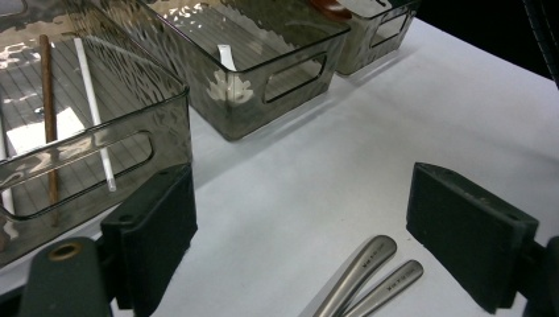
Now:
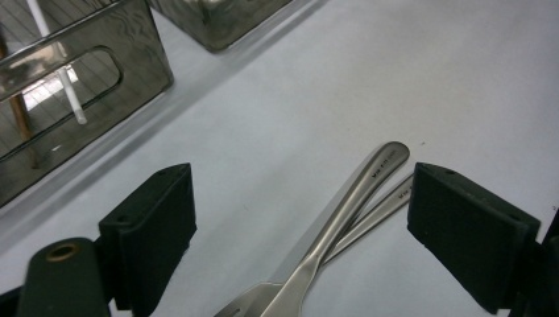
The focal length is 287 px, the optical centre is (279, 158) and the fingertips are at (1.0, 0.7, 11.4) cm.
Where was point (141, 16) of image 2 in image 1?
[180, 111]
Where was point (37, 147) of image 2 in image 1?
[61, 209]
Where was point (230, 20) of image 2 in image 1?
[248, 116]
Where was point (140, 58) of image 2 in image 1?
[169, 142]
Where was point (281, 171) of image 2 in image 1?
[279, 252]
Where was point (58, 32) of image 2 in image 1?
[115, 120]
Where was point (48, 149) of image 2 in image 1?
[70, 211]
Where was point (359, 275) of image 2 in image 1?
out of view
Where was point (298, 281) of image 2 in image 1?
out of view
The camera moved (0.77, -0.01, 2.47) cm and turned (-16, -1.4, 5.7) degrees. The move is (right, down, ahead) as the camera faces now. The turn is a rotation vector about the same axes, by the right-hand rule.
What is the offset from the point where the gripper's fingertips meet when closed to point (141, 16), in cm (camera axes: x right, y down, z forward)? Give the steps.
In image 1: (180, 111)
Lens distortion: small
Corrected for the turn = (180, 111) rotated by (16, 1.4, -5.7) degrees = (171, 34)
Shift in x = 171 - 141 = 30 px
Pixels from centre = 171 - 279 = -108 px
Depth = (focal length * move right - pixels from centre * move ahead) / shift = (287 * 0.77 - (-108) * 2.47) / 30 = (220.99 - (-266.76)) / 30 = 487.75 / 30 = 16.3 cm
Right of the camera = (x - centre x) * depth / focal length = (141 - 279) * 16.3 / 287 = -7.8 cm
Down from the camera = (y - centre y) * depth / focal length = (16 - 158) * 16.3 / 287 = -8.1 cm
Offset = (right, down, depth) - fingertips = (-7.8, -8.1, 16.3) - (1.0, 0.7, 11.4) = (-8.8, -8.8, 4.9) cm
Between the fingers? no
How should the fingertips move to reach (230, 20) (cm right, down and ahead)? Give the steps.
In image 1: (248, 116)
Lens distortion: small, but the parallax is too slight for a reliable depth
Depth: about 21.2 cm
Right of the camera = (x - centre x) * depth / focal length = (230 - 279) * 21.2 / 287 = -3.6 cm
Down from the camera = (y - centre y) * depth / focal length = (20 - 158) * 21.2 / 287 = -10.2 cm
Offset = (right, down, depth) - fingertips = (-3.6, -10.2, 21.2) - (1.0, 0.7, 11.4) = (-4.6, -10.9, 9.8) cm
Between the fingers? no
